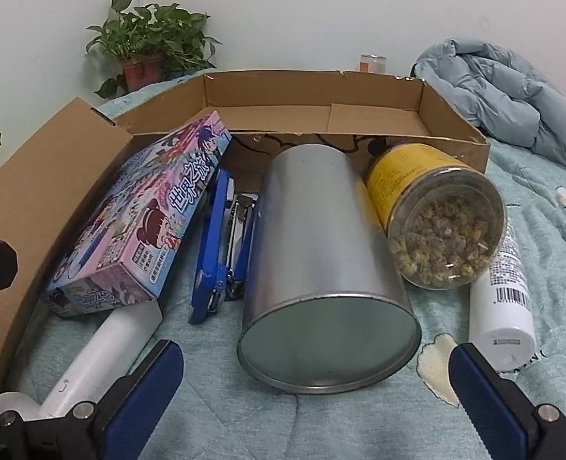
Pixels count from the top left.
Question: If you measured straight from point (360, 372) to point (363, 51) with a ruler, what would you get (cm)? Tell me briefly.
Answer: The straight-line distance between point (360, 372) and point (363, 51) is 106.8 centimetres.

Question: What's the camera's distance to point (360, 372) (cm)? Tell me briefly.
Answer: Point (360, 372) sits 14.2 centimetres from the camera.

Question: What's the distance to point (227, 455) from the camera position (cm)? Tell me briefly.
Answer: In this image, the depth of point (227, 455) is roughly 12.0 centimetres.

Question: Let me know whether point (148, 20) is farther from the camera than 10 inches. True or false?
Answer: true

